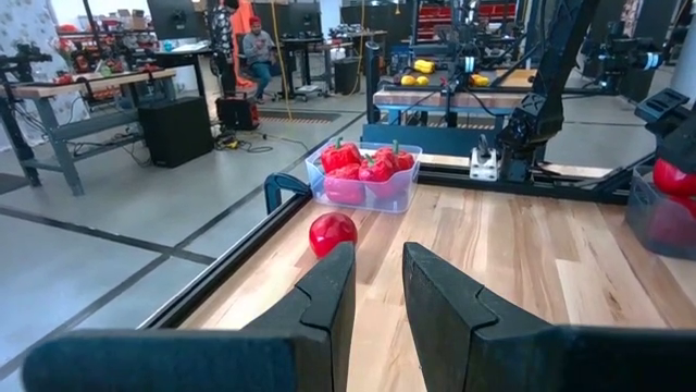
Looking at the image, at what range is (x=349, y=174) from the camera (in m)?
0.620

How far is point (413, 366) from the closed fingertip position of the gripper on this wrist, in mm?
272

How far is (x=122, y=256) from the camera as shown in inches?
80.21

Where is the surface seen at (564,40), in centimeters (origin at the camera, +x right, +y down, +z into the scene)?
(32.3, -23.8, 52.5)

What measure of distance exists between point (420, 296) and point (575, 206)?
64.5cm

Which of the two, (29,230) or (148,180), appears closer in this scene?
(29,230)

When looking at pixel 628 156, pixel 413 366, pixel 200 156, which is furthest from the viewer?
pixel 200 156

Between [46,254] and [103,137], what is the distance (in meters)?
1.784

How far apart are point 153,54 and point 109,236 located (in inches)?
83.63

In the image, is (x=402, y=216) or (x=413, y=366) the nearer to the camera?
(x=413, y=366)

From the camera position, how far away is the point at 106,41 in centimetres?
351.5

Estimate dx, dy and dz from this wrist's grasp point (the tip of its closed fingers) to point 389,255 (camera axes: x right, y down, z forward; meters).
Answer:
(0.046, 0.061, 0.392)

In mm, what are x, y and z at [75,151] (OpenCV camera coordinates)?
(-2390, -411, 3034)

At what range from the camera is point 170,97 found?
3.487 metres

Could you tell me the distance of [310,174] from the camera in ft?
2.117

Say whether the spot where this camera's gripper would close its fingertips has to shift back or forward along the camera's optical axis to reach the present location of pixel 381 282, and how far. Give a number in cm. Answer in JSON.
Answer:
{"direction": "forward", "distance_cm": 34.1}

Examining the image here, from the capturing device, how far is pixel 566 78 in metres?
0.559

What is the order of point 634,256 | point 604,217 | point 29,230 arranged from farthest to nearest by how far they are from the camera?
1. point 29,230
2. point 604,217
3. point 634,256

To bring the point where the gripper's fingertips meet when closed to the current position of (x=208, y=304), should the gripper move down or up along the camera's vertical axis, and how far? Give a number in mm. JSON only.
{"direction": "down", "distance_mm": 108}

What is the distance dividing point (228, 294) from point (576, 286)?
42.9cm

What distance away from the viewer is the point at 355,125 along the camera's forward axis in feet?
14.161

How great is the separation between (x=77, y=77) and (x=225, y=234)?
181.5cm

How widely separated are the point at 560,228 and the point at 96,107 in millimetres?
4197

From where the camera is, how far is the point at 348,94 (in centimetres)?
602.2

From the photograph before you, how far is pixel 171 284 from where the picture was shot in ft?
5.837

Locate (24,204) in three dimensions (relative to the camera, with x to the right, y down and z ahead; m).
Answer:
(-2.539, 0.039, 2.718)

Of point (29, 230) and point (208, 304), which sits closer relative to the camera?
point (208, 304)
